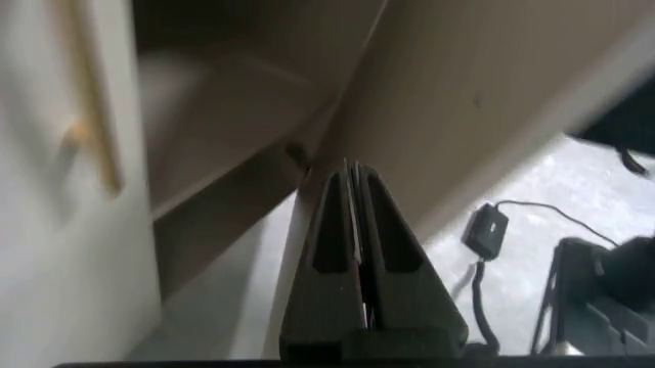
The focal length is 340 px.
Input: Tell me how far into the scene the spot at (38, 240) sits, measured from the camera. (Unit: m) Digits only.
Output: 0.214
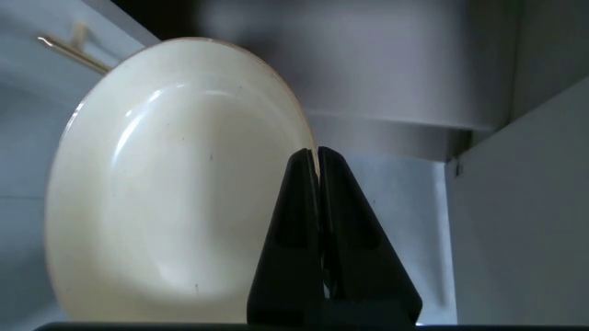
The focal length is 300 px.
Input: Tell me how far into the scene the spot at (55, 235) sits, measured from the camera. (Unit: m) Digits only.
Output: 0.146
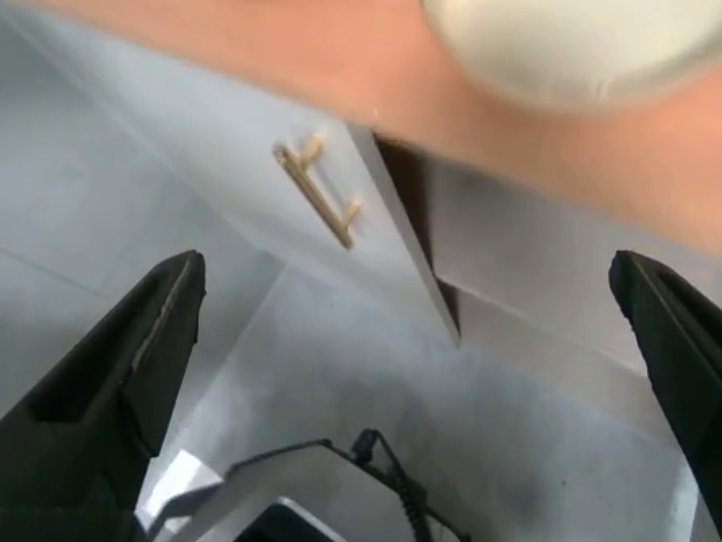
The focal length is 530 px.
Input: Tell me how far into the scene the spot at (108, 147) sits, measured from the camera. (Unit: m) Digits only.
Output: 0.682
